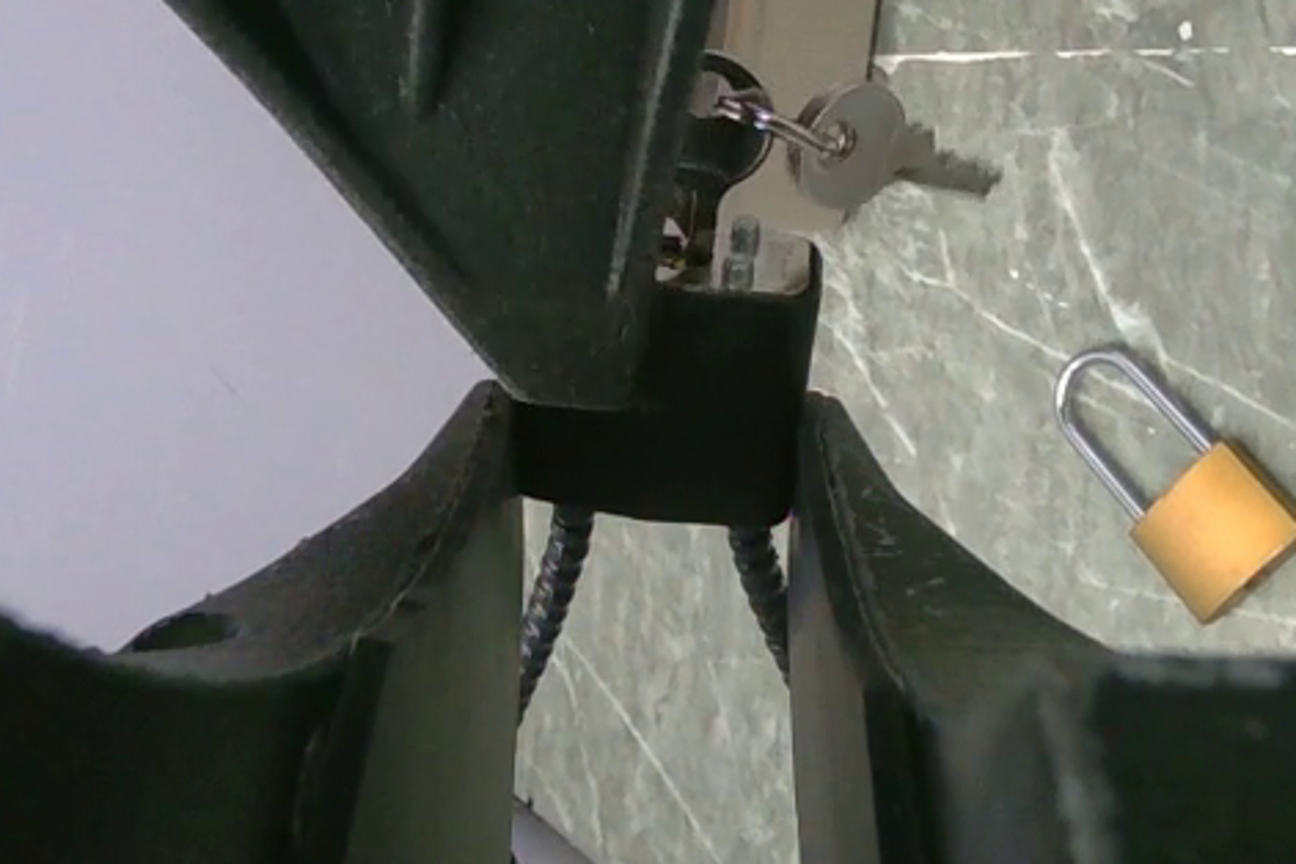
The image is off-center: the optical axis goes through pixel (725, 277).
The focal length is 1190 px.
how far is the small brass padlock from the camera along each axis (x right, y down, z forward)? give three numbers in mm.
(185, 95, 444)
